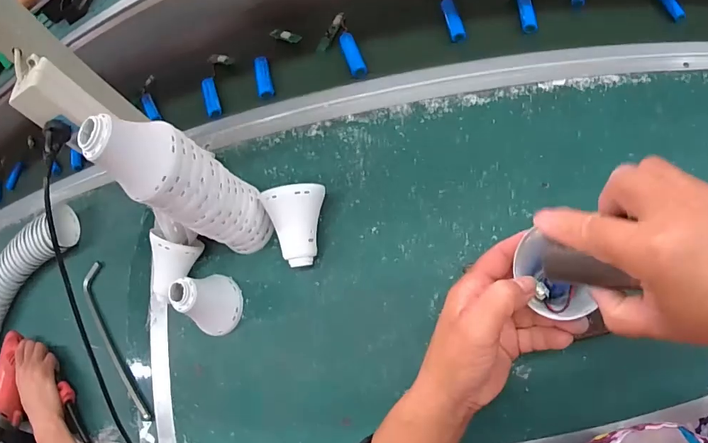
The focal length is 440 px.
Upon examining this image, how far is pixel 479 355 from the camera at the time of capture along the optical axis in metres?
0.239

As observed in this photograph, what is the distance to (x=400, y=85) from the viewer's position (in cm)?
48.1

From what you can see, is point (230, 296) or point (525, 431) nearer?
point (525, 431)

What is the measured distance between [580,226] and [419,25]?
42.9 cm

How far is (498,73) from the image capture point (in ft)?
1.483

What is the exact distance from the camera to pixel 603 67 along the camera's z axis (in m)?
0.416

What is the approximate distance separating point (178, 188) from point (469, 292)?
235 millimetres

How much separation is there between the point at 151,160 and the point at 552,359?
37.1 cm

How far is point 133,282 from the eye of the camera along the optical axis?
20.41 inches

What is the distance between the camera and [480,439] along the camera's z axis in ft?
1.128

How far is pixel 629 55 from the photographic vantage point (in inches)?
16.10

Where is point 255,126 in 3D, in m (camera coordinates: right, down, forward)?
(-0.125, -0.116, 0.526)

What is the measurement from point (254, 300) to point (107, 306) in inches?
9.89

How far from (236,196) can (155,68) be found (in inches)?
15.19

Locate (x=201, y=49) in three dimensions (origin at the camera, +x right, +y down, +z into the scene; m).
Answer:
(-0.244, -0.257, 0.606)

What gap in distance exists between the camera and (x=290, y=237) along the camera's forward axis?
421 millimetres

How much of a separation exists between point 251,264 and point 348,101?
0.698 ft

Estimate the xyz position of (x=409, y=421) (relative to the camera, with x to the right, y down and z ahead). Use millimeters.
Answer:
(31, 128, 257)

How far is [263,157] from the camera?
1.671 ft
